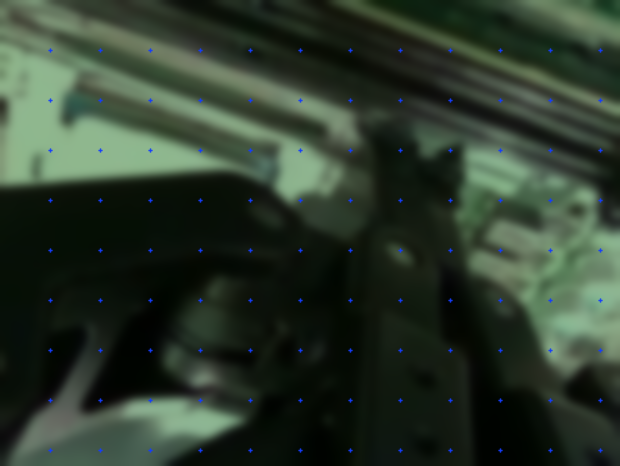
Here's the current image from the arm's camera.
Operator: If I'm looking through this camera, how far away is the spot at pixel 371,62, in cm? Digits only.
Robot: 15.8
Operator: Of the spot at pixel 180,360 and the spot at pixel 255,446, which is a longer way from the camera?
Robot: spot at pixel 180,360
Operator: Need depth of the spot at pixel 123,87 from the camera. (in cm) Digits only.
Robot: 16.7
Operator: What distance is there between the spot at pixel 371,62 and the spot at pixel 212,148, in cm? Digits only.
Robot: 3.6
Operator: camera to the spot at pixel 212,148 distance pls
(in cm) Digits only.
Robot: 17.3
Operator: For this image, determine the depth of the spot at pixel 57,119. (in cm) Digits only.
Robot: 17.4
